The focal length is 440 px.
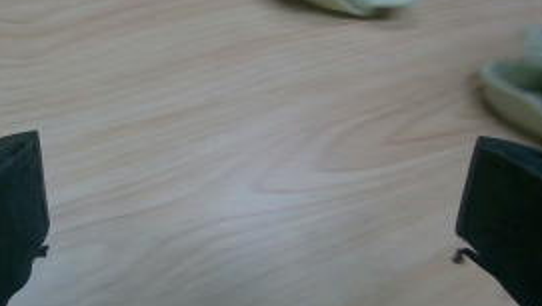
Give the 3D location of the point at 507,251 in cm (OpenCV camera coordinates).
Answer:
(4.3, 1.8, 8.7)

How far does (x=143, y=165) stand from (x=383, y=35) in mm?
165

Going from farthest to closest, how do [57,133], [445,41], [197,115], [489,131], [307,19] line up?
[445,41] > [307,19] > [489,131] > [197,115] > [57,133]

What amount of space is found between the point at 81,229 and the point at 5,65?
0.08 meters

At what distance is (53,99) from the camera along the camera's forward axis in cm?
15.7

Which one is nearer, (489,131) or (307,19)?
(489,131)

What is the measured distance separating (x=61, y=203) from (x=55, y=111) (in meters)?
0.04

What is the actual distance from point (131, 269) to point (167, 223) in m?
0.02

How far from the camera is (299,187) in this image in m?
0.16

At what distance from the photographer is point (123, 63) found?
18.1 cm

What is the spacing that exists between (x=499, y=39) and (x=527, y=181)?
9.40 inches

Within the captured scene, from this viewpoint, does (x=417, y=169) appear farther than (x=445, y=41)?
No

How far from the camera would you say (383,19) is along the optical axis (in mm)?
266

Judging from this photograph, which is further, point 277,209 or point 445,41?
point 445,41

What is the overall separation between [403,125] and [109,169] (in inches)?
5.12

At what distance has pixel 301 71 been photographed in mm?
211

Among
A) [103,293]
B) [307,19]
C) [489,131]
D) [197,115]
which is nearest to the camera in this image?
[103,293]

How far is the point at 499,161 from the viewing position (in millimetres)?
87

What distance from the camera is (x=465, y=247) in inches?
6.51

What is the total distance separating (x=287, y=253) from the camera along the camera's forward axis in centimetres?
14.4

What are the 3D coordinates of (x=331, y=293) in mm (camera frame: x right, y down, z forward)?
(18, 43, 139)

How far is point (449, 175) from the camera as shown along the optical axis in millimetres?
190

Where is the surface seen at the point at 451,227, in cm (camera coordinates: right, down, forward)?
(6.6, 2.7, 17.1)
